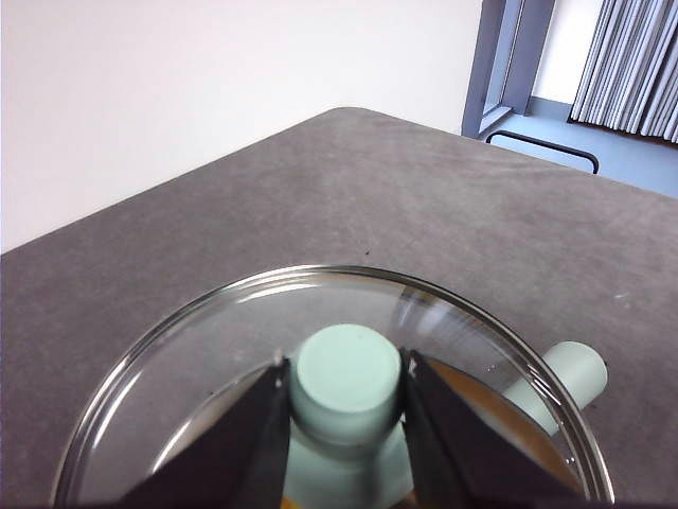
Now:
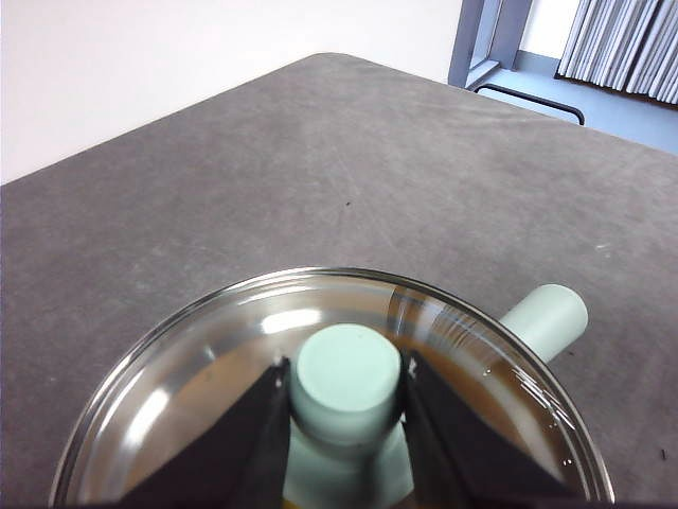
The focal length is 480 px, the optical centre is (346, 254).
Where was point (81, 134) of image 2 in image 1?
[114, 188]
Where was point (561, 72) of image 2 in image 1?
[574, 117]
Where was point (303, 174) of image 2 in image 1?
[323, 224]
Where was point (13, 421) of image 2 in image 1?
[44, 471]
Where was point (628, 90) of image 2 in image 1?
[642, 133]
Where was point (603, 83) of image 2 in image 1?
[616, 126]
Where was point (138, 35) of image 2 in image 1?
[170, 96]
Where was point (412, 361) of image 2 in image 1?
on the gripper
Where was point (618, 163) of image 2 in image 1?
[633, 212]
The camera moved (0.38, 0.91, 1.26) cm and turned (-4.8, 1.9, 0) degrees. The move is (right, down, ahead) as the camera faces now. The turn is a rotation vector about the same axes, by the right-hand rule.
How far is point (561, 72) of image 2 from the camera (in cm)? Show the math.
Match in image 1: (574, 117)
Lens distortion: small
With the camera's turn undone = (574, 117) rotated by (4.8, -1.9, 0) degrees = (561, 75)
Shift in y = 75 - 72 = 3 px, too small to triangulate
Estimated depth ≈ 294.5 cm
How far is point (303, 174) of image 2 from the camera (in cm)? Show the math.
Match in image 1: (323, 224)
Lens distortion: small
With the camera's turn undone = (323, 224) rotated by (4.8, -1.9, 0) degrees = (307, 183)
Shift in y = 183 - 174 = 9 px, too small to triangulate
Estimated depth ≈ 54.2 cm
